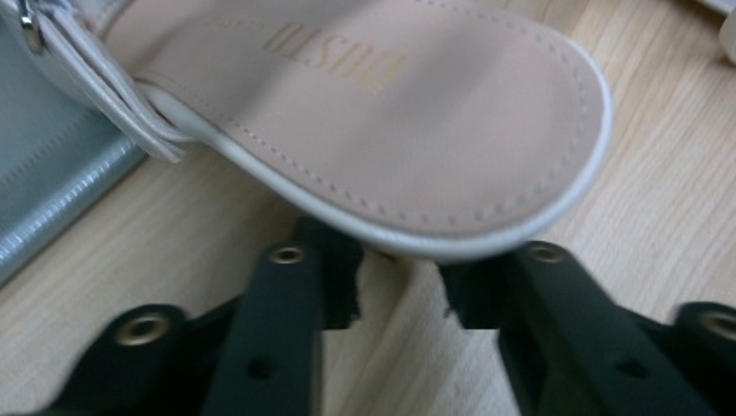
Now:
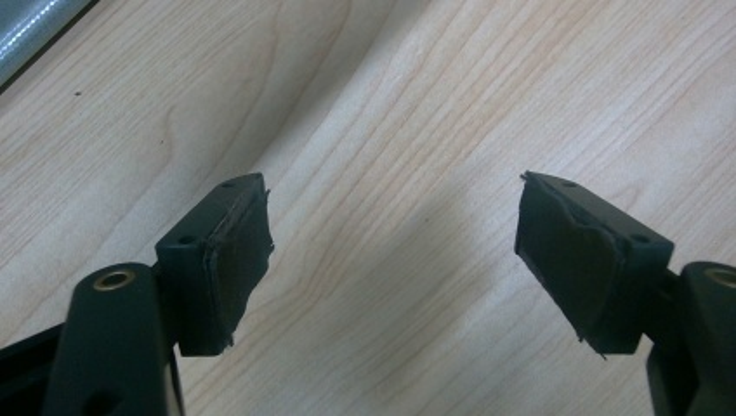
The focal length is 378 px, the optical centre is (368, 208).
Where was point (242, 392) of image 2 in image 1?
out of view
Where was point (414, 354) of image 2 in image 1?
out of view
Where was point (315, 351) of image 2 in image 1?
out of view
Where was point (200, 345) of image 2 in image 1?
on the gripper
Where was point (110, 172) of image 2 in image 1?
out of view
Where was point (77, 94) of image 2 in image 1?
out of view
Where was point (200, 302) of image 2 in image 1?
on the gripper
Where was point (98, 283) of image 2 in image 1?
on the gripper
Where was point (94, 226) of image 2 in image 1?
out of view
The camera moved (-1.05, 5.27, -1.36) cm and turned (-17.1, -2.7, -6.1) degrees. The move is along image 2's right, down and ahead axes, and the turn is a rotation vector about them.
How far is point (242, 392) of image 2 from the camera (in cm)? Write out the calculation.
Match in image 1: out of view, so can't triangulate
Estimated depth ≈ 12.6 cm
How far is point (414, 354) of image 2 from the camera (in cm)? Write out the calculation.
Match in image 1: out of view, so can't triangulate
Estimated depth ≈ 12.6 cm
